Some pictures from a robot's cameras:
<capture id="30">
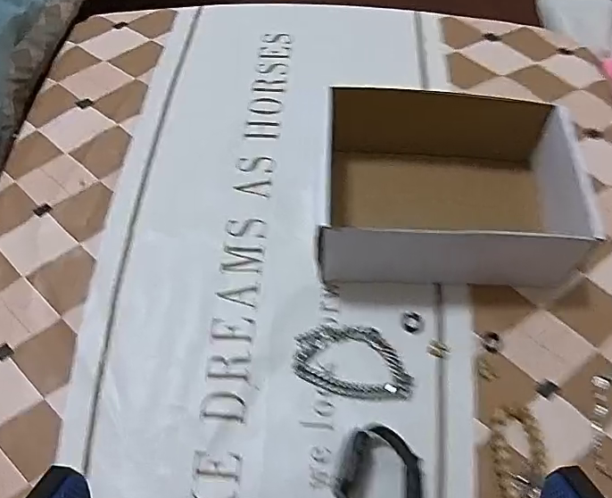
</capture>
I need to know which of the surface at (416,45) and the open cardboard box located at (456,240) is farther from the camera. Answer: surface at (416,45)
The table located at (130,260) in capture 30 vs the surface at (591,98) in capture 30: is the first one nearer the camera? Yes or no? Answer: yes
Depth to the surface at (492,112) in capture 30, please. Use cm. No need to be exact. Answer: 38
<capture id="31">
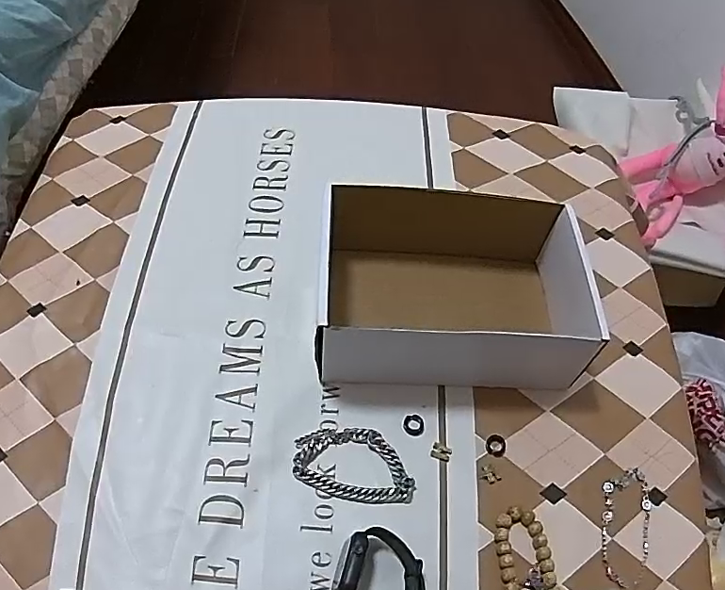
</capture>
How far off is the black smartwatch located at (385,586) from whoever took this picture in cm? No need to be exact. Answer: 31
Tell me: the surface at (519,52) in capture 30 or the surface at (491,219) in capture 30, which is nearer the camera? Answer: surface at (491,219) in capture 30
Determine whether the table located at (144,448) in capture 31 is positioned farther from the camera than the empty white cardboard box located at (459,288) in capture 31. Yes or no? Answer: no
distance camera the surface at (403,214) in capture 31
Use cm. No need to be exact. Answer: 42
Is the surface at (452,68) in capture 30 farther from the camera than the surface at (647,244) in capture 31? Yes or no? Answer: no
